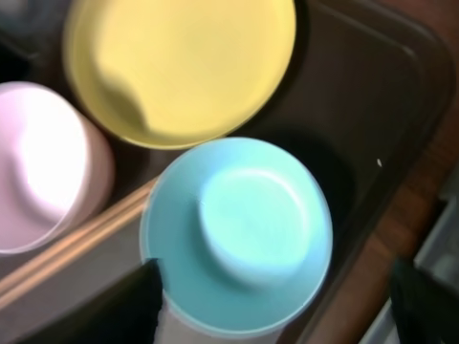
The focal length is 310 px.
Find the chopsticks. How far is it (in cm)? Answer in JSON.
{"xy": [63, 252], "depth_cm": 24.6}
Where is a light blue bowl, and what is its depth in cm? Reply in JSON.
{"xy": [239, 229], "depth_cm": 22.9}
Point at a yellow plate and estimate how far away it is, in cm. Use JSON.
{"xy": [182, 67], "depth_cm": 24.9}
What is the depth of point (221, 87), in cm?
24.2
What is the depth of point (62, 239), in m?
0.247
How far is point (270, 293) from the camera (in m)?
0.210
